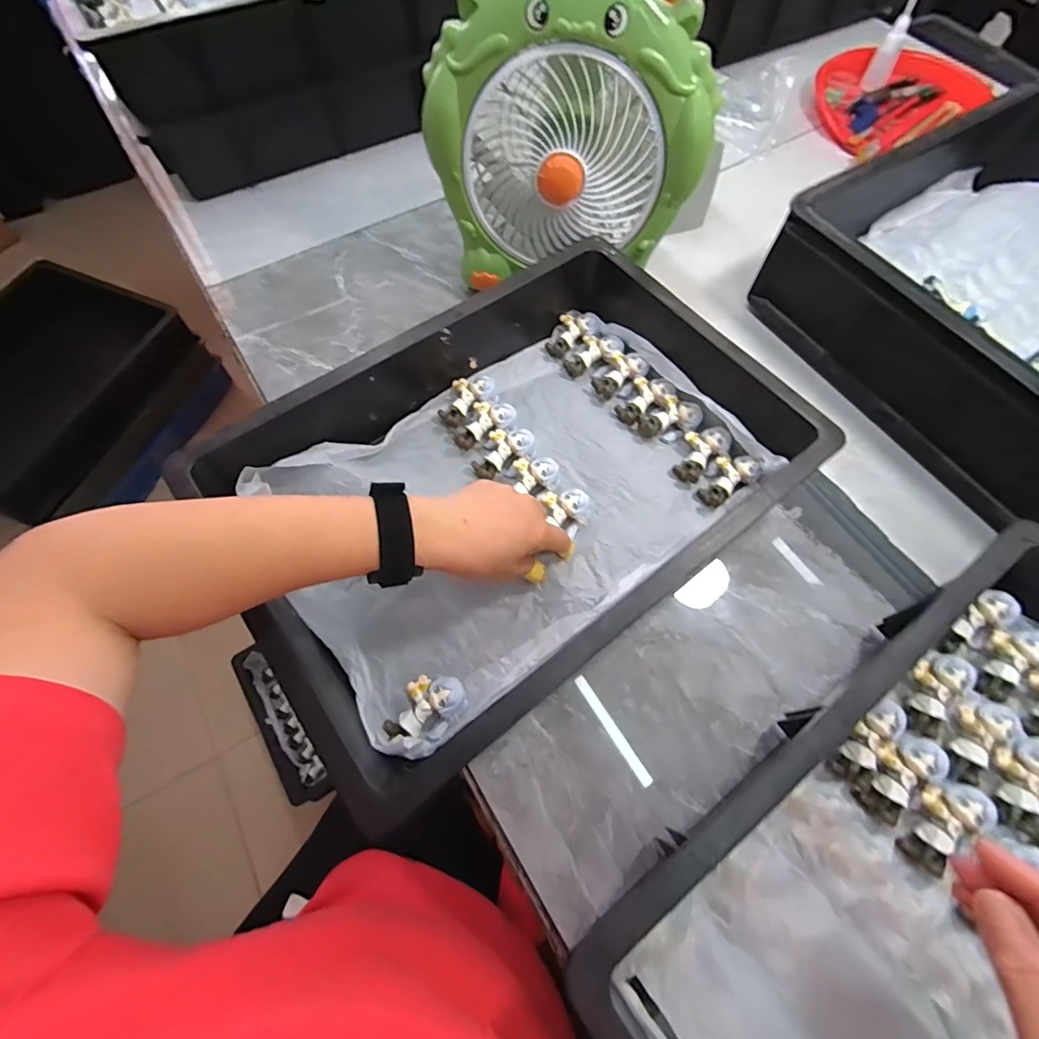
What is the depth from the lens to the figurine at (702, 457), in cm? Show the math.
Opposite edges: (672, 476), (723, 428)
True span parallel to the image plane ≈ 6.7 cm
Span in pixels = √((723 − 672)² + (476 − 428)²) = 70 px
Focal length ≈ 500 px
Depth = focal length × true span ÷ span in pixels = 500 × 6.7 ÷ 70 = 47.9 cm
